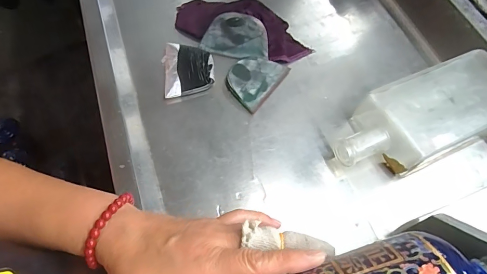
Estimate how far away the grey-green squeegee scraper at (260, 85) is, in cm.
42.7
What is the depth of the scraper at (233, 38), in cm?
44.4
